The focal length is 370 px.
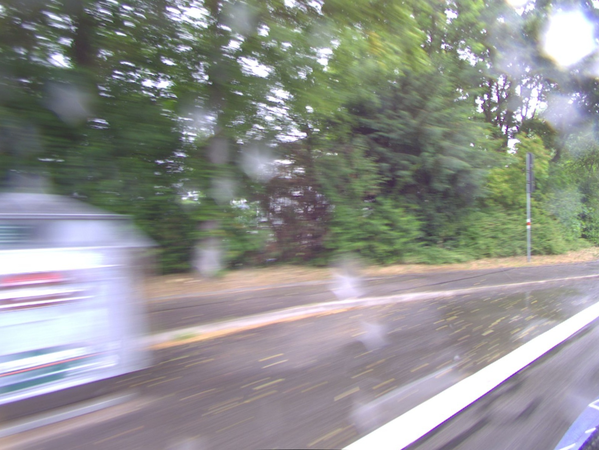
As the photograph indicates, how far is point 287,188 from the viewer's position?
954 centimetres

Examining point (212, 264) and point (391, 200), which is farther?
point (391, 200)

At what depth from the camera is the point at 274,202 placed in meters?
8.95

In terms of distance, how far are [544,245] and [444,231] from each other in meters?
5.12

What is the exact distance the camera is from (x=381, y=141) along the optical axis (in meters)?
11.2

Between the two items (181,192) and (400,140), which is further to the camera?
(400,140)

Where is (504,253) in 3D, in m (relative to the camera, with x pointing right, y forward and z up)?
(6.96, 12.54, -0.93)

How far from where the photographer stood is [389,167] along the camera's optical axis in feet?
34.0

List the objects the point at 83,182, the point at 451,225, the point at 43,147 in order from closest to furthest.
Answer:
the point at 43,147 < the point at 83,182 < the point at 451,225

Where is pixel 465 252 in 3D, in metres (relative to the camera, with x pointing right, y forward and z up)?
(5.08, 11.32, -0.79)

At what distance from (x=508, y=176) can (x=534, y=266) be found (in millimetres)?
2826

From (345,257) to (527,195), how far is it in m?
8.19

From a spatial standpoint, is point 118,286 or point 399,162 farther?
point 399,162

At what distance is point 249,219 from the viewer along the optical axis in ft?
27.2

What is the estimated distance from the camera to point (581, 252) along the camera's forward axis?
14685 mm

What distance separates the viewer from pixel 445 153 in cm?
1070

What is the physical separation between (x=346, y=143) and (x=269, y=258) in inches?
141

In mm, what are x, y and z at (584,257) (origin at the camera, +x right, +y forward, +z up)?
(10500, 13587, -1150)

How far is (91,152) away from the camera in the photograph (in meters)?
5.85

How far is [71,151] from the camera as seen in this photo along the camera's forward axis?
18.5 ft

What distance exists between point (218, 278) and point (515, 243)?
10560 millimetres

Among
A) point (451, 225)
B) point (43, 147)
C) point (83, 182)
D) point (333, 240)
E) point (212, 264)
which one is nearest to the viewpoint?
point (43, 147)

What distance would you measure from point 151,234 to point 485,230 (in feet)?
32.5
